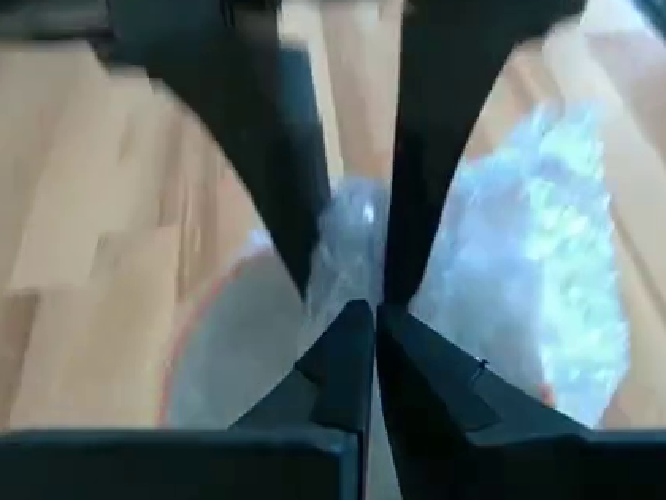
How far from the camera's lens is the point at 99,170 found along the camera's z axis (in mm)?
303

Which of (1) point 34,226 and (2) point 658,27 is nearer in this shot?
(1) point 34,226

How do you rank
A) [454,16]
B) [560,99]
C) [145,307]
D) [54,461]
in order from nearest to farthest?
[54,461], [454,16], [145,307], [560,99]

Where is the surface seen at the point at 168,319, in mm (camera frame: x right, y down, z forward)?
(-78, 33, 243)

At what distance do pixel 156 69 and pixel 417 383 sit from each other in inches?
2.95

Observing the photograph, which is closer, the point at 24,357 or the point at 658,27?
the point at 24,357

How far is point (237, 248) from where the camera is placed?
0.871 ft

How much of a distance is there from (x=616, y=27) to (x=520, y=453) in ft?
1.31

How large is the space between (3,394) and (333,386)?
0.22 meters

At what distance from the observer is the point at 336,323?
0.09 m

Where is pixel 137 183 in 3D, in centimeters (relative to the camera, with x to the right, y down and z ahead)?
(-11.3, -3.9, 29.5)

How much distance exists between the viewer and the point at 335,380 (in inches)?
2.79

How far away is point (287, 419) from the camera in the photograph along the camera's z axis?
0.200 ft

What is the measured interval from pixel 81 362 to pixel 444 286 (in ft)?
0.60

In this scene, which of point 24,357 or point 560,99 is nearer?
point 24,357

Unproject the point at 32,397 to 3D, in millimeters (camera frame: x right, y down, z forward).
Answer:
(-132, 65, 224)

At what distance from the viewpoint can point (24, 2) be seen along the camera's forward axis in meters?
0.10

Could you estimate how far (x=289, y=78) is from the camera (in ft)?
0.41

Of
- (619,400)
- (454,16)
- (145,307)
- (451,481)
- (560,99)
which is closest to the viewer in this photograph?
(451,481)

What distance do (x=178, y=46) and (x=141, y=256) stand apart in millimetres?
189

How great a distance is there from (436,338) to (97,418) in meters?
0.18

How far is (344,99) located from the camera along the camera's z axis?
0.33 m

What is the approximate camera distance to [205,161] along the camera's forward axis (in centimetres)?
30.3
